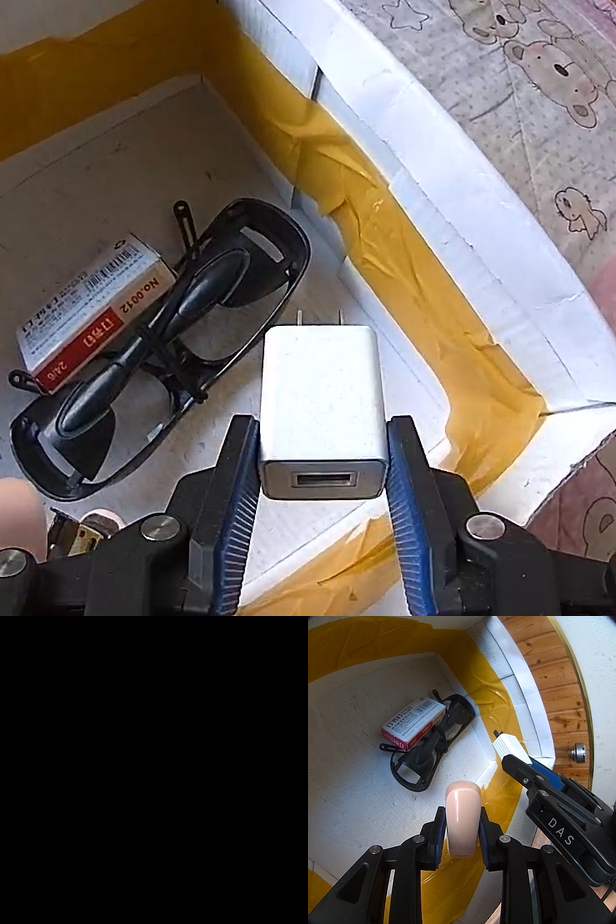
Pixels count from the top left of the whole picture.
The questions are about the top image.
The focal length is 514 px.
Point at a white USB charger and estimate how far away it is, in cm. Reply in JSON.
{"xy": [322, 400], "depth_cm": 12.0}
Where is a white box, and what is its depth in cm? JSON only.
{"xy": [455, 200], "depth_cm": 12.7}
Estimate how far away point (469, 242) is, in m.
0.13
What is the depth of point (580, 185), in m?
0.27
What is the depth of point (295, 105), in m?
0.17
